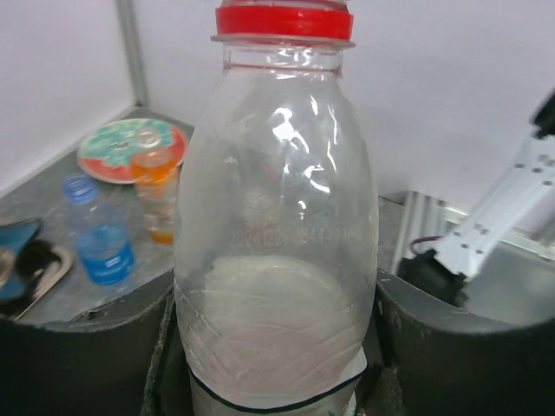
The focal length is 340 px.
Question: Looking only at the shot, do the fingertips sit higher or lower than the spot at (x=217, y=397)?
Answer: higher

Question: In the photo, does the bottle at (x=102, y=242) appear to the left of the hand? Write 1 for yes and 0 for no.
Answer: 1

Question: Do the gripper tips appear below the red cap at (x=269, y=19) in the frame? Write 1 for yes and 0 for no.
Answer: 1

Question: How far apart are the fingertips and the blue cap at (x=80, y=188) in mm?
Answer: 327

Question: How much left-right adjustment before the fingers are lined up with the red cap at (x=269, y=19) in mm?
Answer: left 1

